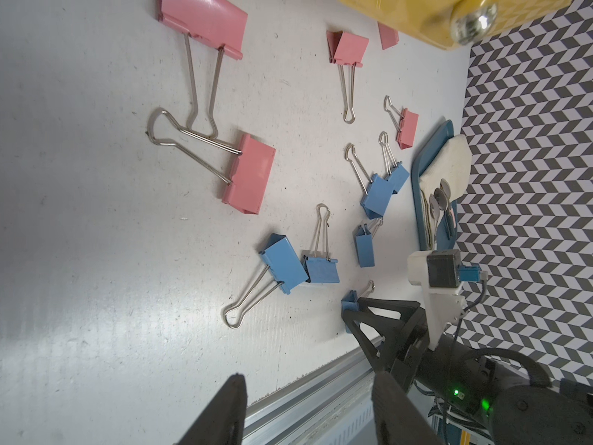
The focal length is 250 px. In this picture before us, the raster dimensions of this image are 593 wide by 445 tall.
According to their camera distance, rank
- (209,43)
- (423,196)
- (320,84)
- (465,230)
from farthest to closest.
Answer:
(465,230)
(423,196)
(320,84)
(209,43)

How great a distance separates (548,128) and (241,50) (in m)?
0.752

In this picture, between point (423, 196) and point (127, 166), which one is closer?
point (127, 166)

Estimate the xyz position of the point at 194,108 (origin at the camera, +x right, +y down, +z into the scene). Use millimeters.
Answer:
(-68, -71, 172)

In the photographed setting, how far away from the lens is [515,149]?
0.632 m

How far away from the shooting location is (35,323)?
0.400ft

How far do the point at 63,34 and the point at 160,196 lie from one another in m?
0.081

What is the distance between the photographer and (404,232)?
17.90 inches

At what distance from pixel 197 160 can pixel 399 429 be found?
0.557ft

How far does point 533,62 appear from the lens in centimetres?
62.0

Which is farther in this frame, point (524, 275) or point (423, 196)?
point (524, 275)

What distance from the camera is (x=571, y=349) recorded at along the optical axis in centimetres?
54.2

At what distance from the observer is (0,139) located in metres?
0.114

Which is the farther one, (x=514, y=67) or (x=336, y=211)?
(x=514, y=67)

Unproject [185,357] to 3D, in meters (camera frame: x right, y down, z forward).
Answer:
(-0.081, 0.093, 0.176)

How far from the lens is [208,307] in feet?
0.613

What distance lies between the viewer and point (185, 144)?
0.555 feet

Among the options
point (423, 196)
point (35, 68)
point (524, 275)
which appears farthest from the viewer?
point (524, 275)

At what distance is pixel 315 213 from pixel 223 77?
14.3 cm

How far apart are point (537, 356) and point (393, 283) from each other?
47.9cm

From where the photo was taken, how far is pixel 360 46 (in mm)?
283

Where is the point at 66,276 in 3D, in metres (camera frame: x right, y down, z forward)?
(-0.121, 0.027, 0.130)

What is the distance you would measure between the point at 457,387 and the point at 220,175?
0.275 meters
